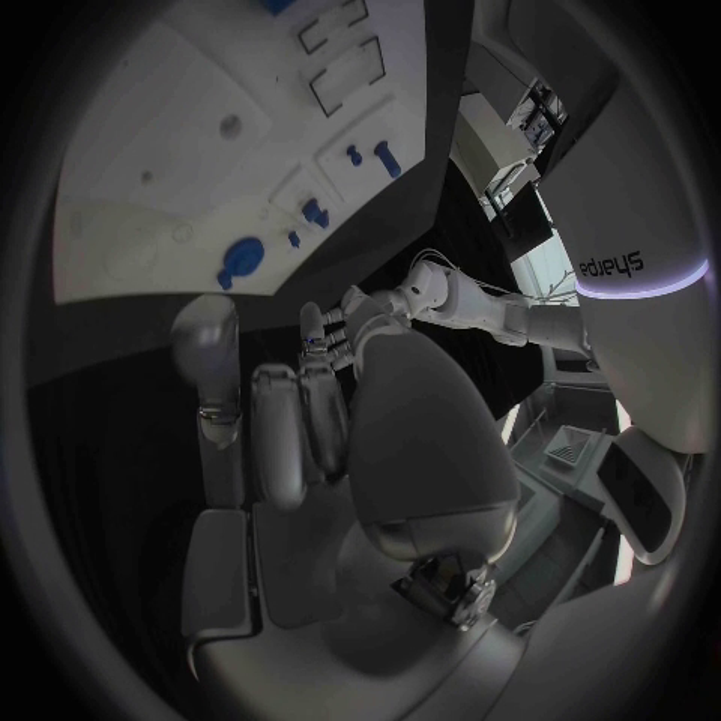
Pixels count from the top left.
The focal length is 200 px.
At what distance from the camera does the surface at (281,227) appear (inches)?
The surface at (281,227) is at a depth of 10.4 in.
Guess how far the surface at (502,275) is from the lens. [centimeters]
Measured from the camera, the surface at (502,275) is 120.0 cm away.
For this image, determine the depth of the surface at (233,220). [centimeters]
The range from the camera to the surface at (233,220) is 19.2 cm.
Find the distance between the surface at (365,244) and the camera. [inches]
Seen from the camera, the surface at (365,244) lies at a depth of 19.8 in.
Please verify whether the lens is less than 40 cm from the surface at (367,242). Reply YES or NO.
NO
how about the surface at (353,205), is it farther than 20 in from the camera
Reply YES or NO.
NO
